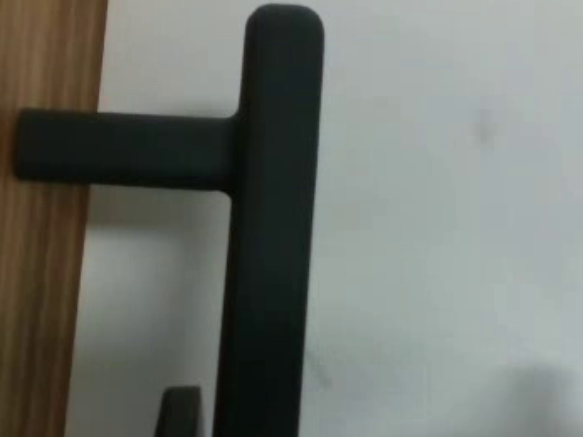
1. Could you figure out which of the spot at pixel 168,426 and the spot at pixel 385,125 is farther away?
spot at pixel 385,125
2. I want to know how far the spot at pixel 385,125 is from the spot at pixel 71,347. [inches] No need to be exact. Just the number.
4
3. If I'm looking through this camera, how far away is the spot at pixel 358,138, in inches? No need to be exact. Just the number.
10
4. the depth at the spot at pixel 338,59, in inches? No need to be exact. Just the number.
10
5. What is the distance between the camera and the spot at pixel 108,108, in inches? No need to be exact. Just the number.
10
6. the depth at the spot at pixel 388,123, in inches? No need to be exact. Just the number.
10
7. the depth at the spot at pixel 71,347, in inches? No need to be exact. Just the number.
9
